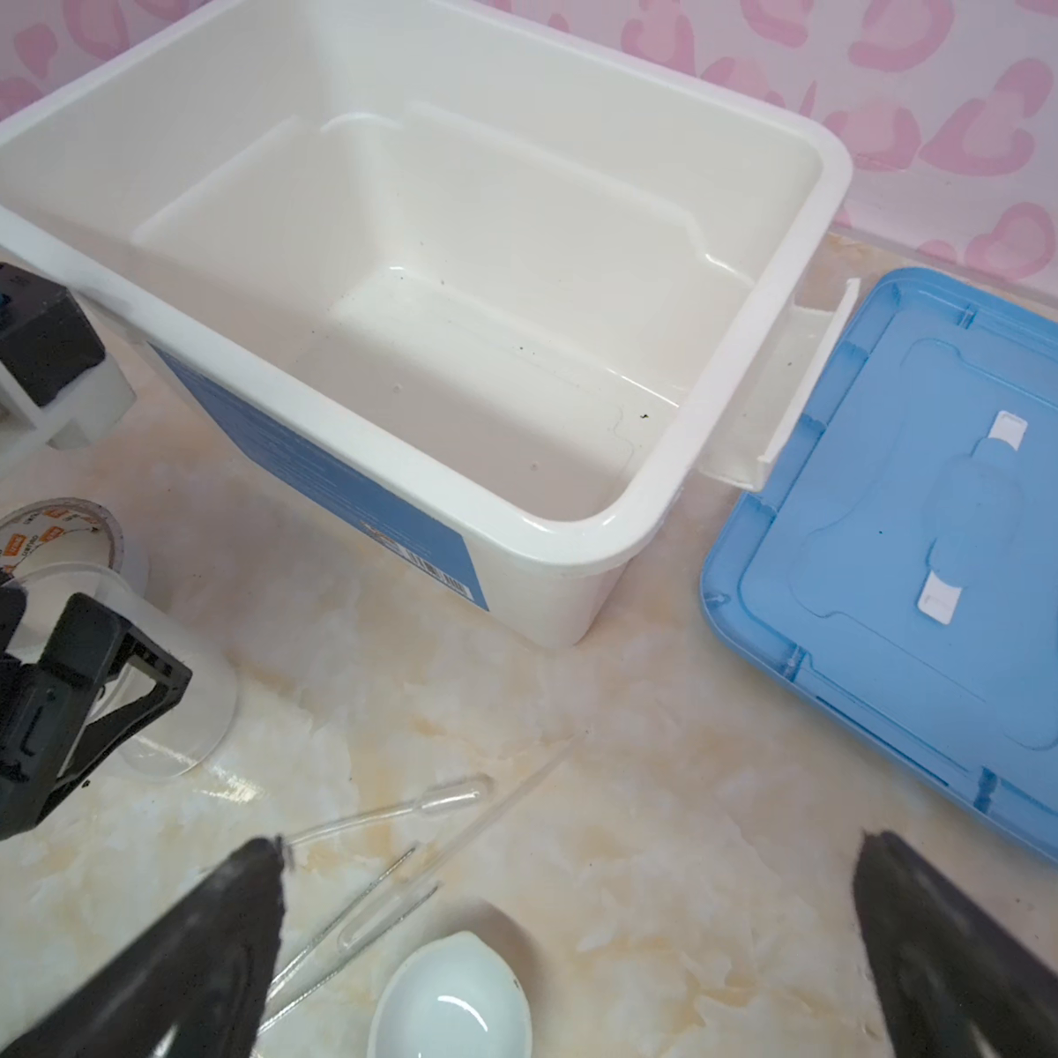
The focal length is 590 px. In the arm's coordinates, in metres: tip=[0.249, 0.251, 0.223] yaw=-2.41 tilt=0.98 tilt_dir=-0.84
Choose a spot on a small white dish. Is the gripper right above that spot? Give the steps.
Small white dish: at (452, 1004)
Spot straight below the gripper: (564, 879)
Offset right in the image ≈ -0.048 m
Offset up in the image ≈ -0.043 m
Image right, in the arm's axes = (cos(yaw), sin(yaw)) = (cos(-2.41), sin(-2.41)) = (-0.744, -0.668)
Image up, in the arm's axes = (-sin(yaw), cos(yaw)) = (0.668, -0.744)
Move = offset right * image right + offset up * image up = -0.048 * (-0.744, -0.668) + (-0.043) * (0.668, -0.744) = (0.007, 0.064) m
New position = tip + move = (0.249, 0.251) + (0.007, 0.064) = (0.256, 0.315) m
Distance to move = sqrt(0.007^2 + 0.064^2) = 0.064 m
Lined up (within 0.02 m)? 0.064 >= 0.02, so no
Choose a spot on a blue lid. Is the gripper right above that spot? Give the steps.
Blue lid: at (964, 570)
Spot straight below the gripper: (564, 879)
Offset right in the image ≈ 0.237 m
Offset up in the image ≈ 0.147 m
Image right, in the arm's axes = (cos(yaw), sin(yaw)) = (cos(-2.41), sin(-2.41)) = (-0.744, -0.668)
Image up, in the arm's axes = (-sin(yaw), cos(yaw)) = (0.668, -0.744)
Move = offset right * image right + offset up * image up = 0.237 * (-0.744, -0.668) + 0.147 * (0.668, -0.744) = (-0.078, -0.268) m
New position = tip + move = (0.249, 0.251) + (-0.078, -0.268) = (0.171, -0.017) m
Distance to move = sqrt((-0.078)^2 + (-0.268)^2) = 0.279 m
Lined up (within 0.02 m)? 0.279 >= 0.02, so no
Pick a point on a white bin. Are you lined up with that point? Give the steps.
White bin: at (452, 244)
Spot straight below the gripper: (564, 879)
Offset right in the image ≈ -0.075 m
Offset up in the image ≈ 0.359 m
Image right, in the arm's axes = (cos(yaw), sin(yaw)) = (cos(-2.41), sin(-2.41)) = (-0.744, -0.668)
Image up, in the arm's axes = (-sin(yaw), cos(yaw)) = (0.668, -0.744)
Move = offset right * image right + offset up * image up = -0.075 * (-0.744, -0.668) + 0.359 * (0.668, -0.744) = (0.296, -0.217) m
New position = tip + move = (0.249, 0.251) + (0.296, -0.217) = (0.545, 0.034) m
Distance to move = sqrt(0.296^2 + (-0.217)^2) = 0.367 m
Lined up (within 0.02 m)? 0.367 >= 0.02, so no
